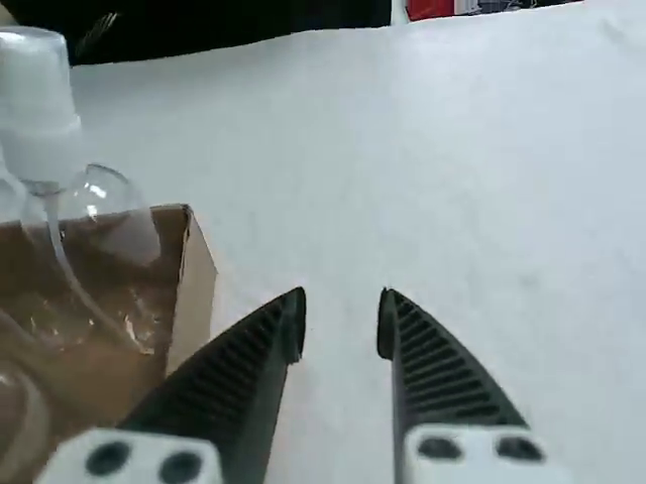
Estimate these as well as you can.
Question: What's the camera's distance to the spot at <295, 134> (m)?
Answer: 0.307 metres

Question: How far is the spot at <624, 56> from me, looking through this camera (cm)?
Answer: 32.2 centimetres

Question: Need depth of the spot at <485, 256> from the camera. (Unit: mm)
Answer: 235 millimetres

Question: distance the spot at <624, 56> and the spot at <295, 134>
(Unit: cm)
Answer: 24.0 centimetres

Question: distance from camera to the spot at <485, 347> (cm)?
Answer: 20.8 centimetres

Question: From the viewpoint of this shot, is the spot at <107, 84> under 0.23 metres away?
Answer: no

